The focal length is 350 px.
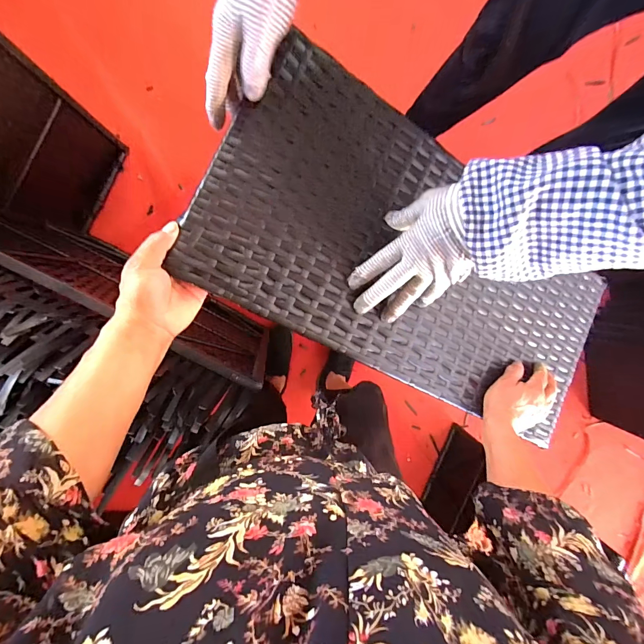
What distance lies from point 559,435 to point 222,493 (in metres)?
1.60

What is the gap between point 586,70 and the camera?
137.1cm

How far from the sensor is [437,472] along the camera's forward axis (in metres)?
1.30

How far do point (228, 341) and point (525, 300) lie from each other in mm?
538

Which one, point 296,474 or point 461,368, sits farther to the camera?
point 461,368

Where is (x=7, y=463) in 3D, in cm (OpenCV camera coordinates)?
(-21.8, 9.8, 24.5)

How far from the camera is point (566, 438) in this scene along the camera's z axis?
1.42 meters

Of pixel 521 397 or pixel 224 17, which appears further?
pixel 521 397

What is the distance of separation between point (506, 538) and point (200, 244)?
1.385ft

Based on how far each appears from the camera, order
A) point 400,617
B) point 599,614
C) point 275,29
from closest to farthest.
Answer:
1. point 400,617
2. point 599,614
3. point 275,29

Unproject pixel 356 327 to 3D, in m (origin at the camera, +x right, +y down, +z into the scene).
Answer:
(0.042, 0.006, 0.429)

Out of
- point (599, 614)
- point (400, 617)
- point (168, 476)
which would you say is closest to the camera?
point (400, 617)

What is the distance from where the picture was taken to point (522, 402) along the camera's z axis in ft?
1.57

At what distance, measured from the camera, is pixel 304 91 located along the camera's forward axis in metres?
0.38

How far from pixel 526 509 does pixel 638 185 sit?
300mm

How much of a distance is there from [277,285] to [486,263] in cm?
21.0

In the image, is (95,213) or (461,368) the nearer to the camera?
(461,368)

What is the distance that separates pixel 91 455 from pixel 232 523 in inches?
5.57

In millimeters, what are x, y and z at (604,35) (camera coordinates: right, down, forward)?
(1061, -1075, 1326)

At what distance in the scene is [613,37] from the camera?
1.31 meters

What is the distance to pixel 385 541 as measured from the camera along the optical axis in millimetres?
230

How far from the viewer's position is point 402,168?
1.428 feet

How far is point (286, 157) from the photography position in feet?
1.25
